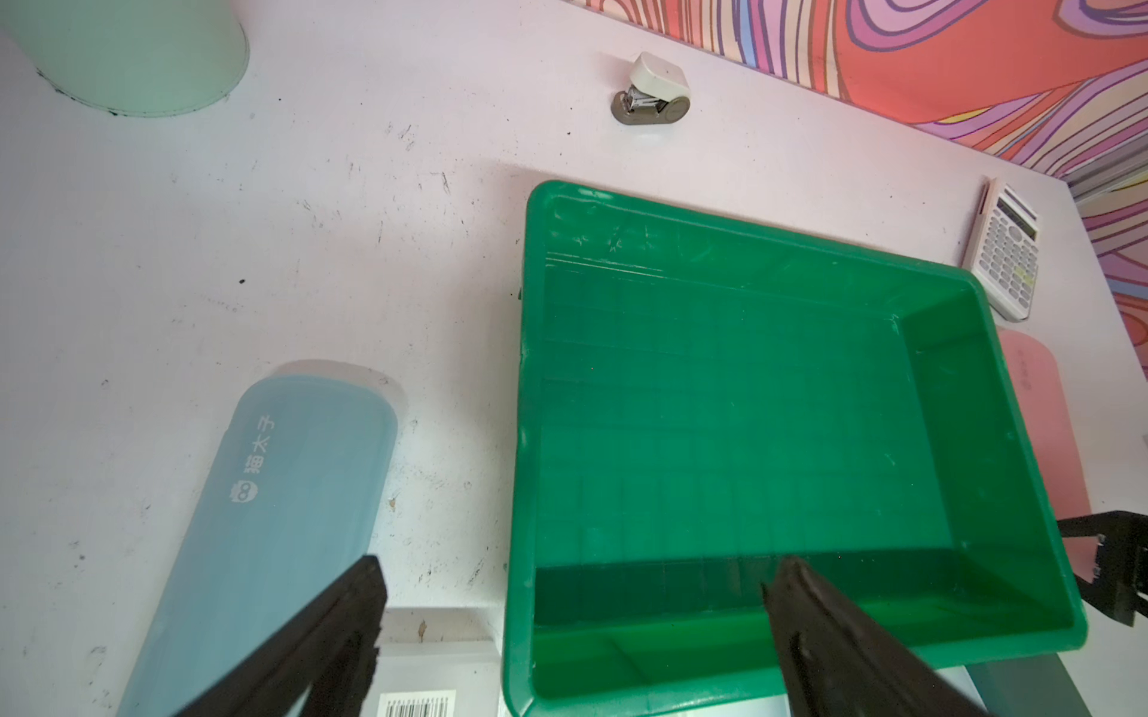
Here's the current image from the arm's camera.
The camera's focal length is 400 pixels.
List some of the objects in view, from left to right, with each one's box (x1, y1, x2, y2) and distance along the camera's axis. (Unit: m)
1. green plastic tray: [503, 182, 1086, 717]; 0.289 m
2. white calculator: [963, 179, 1039, 321]; 0.434 m

